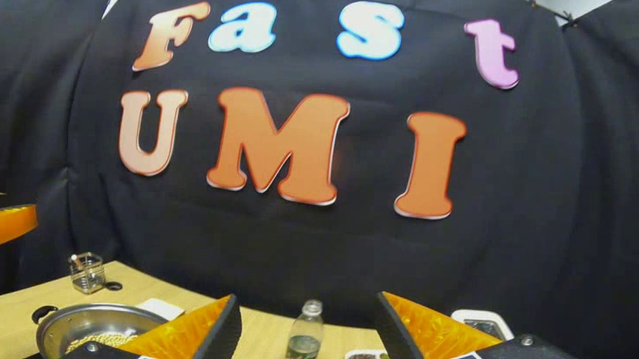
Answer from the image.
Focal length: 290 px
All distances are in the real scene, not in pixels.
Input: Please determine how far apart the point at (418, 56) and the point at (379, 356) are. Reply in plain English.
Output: I'd say 806 mm.
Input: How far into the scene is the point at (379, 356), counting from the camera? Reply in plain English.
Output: Its depth is about 475 mm.
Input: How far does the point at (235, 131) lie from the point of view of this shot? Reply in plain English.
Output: The point at (235, 131) sits about 669 mm away.
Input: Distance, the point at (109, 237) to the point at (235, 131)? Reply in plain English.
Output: About 640 mm apart.
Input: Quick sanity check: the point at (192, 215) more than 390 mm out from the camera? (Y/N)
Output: Y
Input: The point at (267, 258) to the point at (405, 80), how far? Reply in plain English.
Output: Close to 632 mm.
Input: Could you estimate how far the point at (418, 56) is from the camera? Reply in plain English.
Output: It's about 612 mm away.
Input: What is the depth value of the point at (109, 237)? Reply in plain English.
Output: Close to 746 mm.
